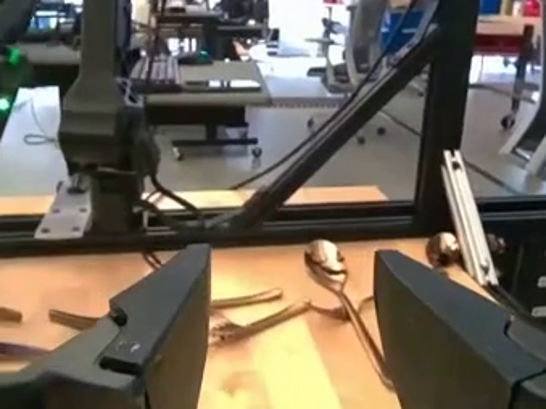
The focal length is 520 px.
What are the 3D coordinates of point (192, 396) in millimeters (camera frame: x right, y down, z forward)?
(-13, 30, 83)

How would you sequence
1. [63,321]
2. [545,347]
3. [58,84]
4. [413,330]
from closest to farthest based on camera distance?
1. [545,347]
2. [413,330]
3. [63,321]
4. [58,84]

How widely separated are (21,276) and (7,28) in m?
0.268

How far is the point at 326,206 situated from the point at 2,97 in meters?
0.401

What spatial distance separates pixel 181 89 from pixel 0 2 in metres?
0.834

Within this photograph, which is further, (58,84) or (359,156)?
(359,156)

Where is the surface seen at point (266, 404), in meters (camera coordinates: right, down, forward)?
(-0.005, 0.137, 0.360)

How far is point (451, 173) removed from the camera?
0.576m

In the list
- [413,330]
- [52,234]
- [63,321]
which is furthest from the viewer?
[52,234]

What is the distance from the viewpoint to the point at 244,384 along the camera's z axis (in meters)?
0.378

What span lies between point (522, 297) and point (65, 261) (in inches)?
21.43

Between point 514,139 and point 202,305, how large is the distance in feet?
8.476

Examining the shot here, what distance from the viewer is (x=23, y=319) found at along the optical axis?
0.435 meters

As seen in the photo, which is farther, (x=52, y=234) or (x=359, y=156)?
(x=359, y=156)

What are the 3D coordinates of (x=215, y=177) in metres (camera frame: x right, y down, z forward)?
(-0.340, -0.156, 3.022)

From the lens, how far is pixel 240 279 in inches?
20.09

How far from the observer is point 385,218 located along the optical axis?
2.062 feet

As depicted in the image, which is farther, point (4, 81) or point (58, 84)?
point (58, 84)

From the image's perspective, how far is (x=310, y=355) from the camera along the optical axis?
0.412 metres

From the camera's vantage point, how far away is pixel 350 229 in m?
0.597

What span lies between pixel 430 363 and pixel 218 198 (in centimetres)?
60.2

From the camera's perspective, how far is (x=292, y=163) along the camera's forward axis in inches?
22.57

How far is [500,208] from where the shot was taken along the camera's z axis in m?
0.657
